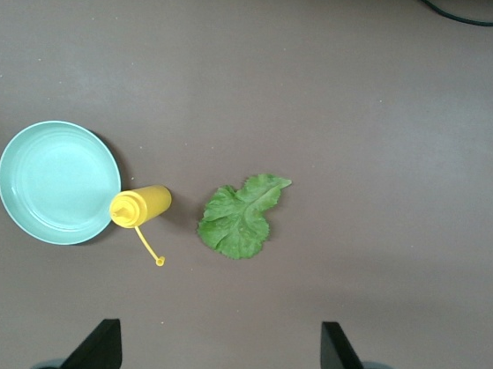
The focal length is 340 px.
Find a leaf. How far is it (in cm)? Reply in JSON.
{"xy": [233, 227], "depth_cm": 55.9}
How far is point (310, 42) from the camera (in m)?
0.53
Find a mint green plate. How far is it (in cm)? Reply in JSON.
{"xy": [59, 179], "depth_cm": 55.9}
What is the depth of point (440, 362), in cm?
59.5
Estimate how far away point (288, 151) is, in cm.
55.0
